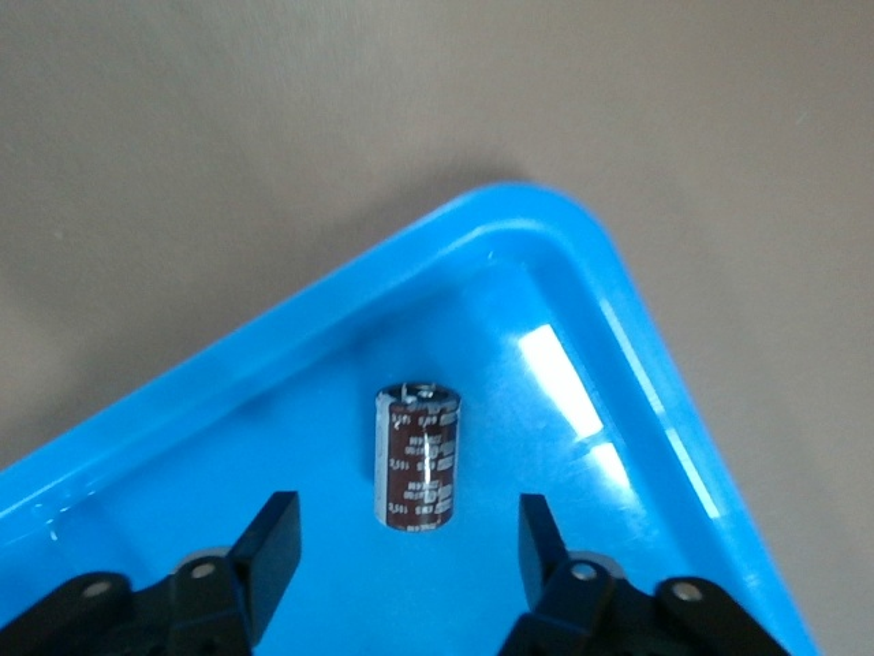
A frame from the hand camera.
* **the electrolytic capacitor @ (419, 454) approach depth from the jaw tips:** 0.7 inches
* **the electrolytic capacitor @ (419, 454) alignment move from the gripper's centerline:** right: 0.1 inches, up: 0.8 inches
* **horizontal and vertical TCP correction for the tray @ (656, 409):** right: 3.2 inches, up: 1.4 inches
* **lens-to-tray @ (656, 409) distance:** 7.0 inches
